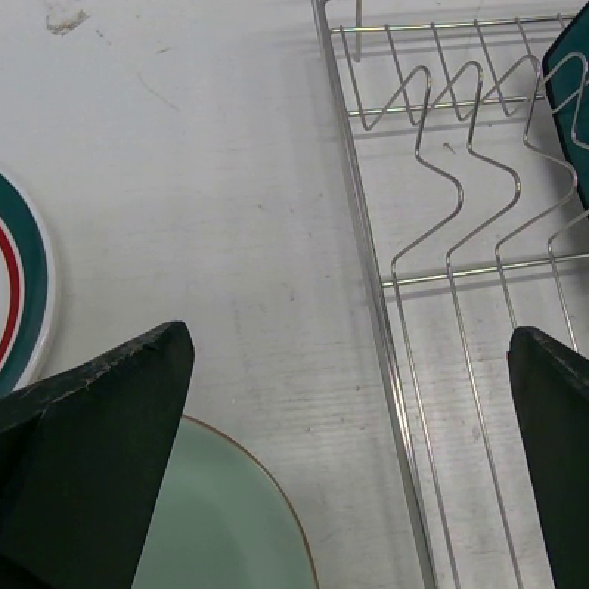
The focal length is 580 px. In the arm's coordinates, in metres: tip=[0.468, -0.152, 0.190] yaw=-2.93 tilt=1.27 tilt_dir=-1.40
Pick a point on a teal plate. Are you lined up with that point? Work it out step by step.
Teal plate: at (226, 554)
Spot straight below the gripper: (321, 424)
Gap right in the image ≈ -0.044 m
Gap up in the image ≈ -0.063 m
Image right, in the arm's axes = (cos(yaw), sin(yaw)) = (cos(-2.93), sin(-2.93)) = (-0.978, -0.210)
Image up, in the arm's axes = (-sin(yaw), cos(yaw)) = (0.210, -0.978)
Move = gap right × image right + gap up × image up = -0.044 × (-0.978, -0.210) + (-0.063) × (0.210, -0.978) = (0.030, 0.071) m
New position = tip + move = (0.468, -0.152) + (0.030, 0.071) = (0.498, -0.081) m
Distance to move = √(0.030² + 0.071²) = 0.077 m
Lined up (within 0.02 m)? 0.077 ≥ 0.02, so no
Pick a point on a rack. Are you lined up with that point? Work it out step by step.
Rack: at (479, 245)
Spot straight below the gripper: (321, 424)
Gap right in the image ≈ 0.091 m
Gap up in the image ≈ 0.106 m
Image right, in the arm's axes = (cos(yaw), sin(yaw)) = (cos(-2.93), sin(-2.93)) = (-0.978, -0.210)
Image up, in the arm's axes = (-sin(yaw), cos(yaw)) = (0.210, -0.978)
Move = gap right × image right + gap up × image up = 0.091 × (-0.978, -0.210) + 0.106 × (0.210, -0.978) = (-0.067, -0.123) m
New position = tip + move = (0.468, -0.152) + (-0.067, -0.123) = (0.401, -0.275) m
Distance to move = √((-0.067)² + (-0.123)²) = 0.140 m
Lined up (within 0.02 m)? 0.140 ≥ 0.02, so no
